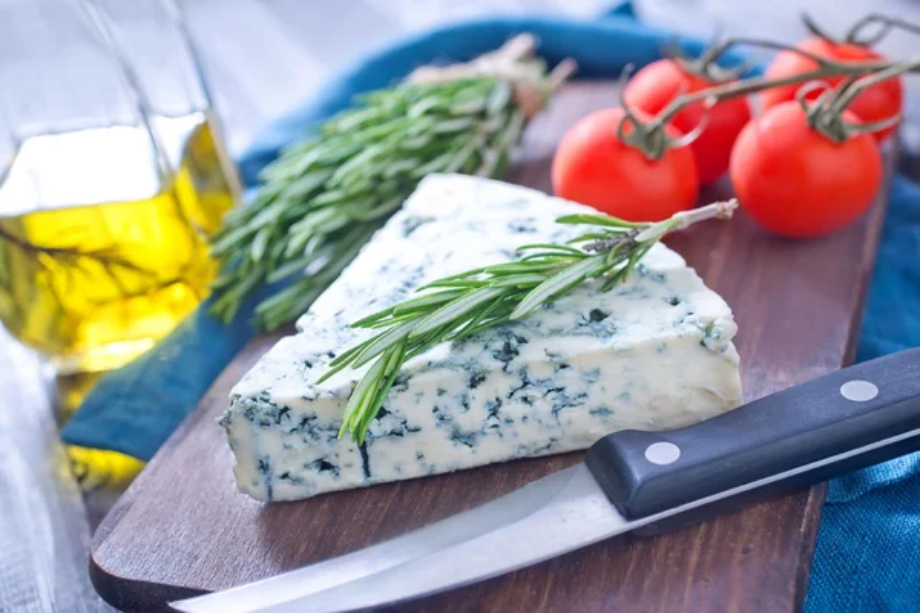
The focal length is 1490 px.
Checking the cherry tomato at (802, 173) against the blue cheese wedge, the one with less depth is the blue cheese wedge.
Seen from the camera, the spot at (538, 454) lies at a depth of 13.0 inches.
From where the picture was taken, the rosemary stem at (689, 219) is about 13.2 inches away.
